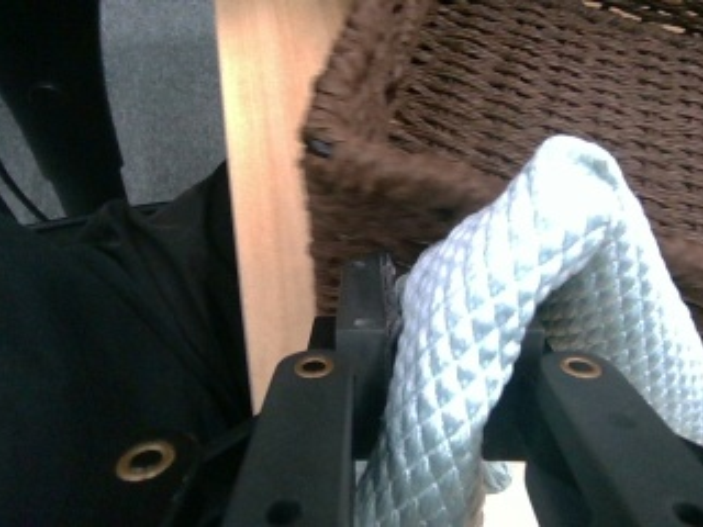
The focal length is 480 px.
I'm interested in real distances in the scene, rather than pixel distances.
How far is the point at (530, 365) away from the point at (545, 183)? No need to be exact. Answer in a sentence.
The vector from the point at (530, 365) to the point at (545, 183) has a length of 29 mm.

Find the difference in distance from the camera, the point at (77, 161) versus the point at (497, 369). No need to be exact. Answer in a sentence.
Seen from the camera, the point at (77, 161) lies further off than the point at (497, 369) by about 309 mm.

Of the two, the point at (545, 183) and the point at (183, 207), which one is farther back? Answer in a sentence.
Ranking the point at (545, 183) and the point at (183, 207) by depth, the farther comes out as the point at (183, 207).

